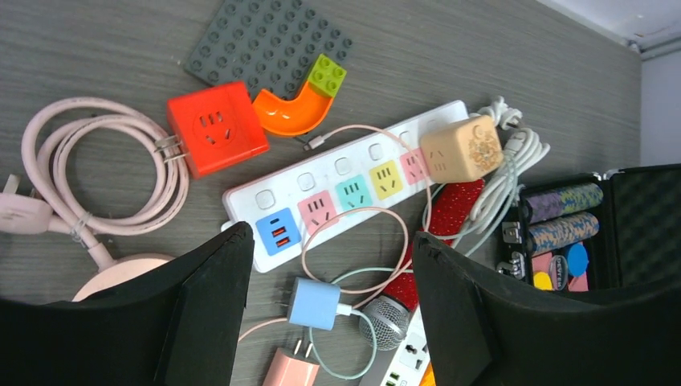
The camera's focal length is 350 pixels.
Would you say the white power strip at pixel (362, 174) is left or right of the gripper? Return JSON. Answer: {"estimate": "right"}
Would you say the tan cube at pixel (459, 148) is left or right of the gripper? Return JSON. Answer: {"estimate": "right"}
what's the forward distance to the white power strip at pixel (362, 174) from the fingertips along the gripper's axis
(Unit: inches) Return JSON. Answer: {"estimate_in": 6.3}
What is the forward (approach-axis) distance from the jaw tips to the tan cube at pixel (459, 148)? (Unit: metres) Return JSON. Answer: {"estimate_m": 0.168}
